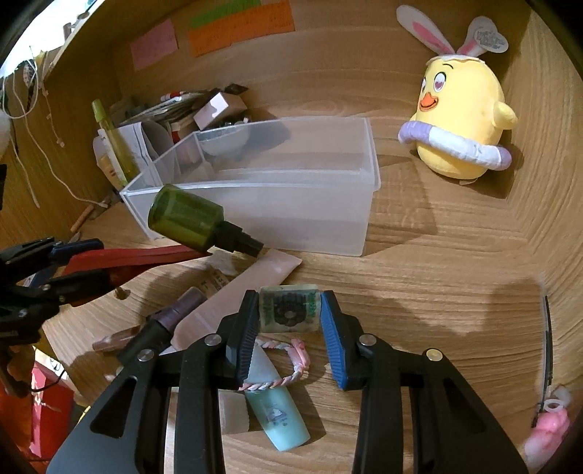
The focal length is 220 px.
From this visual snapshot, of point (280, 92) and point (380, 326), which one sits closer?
point (380, 326)

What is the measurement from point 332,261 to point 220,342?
13.1cm

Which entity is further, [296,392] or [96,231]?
[96,231]

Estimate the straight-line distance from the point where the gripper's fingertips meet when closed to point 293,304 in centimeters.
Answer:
1.0

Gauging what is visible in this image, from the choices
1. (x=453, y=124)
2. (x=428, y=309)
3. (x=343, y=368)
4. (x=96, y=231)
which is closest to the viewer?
(x=343, y=368)

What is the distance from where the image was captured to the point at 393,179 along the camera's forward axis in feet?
0.848

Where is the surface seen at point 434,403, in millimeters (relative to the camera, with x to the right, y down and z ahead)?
(43, 48, 42)

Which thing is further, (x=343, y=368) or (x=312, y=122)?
(x=312, y=122)

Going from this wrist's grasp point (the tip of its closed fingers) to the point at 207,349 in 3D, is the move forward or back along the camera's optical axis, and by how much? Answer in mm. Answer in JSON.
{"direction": "back", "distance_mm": 57}

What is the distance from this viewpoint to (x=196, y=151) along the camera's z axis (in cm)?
31.1

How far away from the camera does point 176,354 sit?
0.071 meters

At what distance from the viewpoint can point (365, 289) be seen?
16.4 centimetres

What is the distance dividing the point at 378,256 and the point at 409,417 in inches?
5.19

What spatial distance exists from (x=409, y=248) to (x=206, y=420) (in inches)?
7.72

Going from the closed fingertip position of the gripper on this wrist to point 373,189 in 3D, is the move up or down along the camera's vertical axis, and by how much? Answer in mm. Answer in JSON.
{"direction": "up", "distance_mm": 70}

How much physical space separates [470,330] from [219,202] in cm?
22.6

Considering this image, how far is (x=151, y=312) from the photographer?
177 millimetres

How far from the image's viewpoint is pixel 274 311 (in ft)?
0.396

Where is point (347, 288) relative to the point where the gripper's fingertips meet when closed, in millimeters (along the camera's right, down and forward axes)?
(45, -1, 39)

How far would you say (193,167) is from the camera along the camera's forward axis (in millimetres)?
308

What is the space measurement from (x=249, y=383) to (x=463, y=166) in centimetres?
28.9

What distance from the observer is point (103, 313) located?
18.1 cm

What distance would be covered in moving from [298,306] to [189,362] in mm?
69

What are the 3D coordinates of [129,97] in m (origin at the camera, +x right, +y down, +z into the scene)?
(-0.394, -0.359, 0.368)

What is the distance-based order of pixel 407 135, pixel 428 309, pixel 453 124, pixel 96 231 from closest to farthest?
pixel 428 309
pixel 453 124
pixel 407 135
pixel 96 231

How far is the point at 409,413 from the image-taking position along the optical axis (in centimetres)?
9.2

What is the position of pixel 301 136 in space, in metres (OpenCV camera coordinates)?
(0.018, -0.137, 0.269)
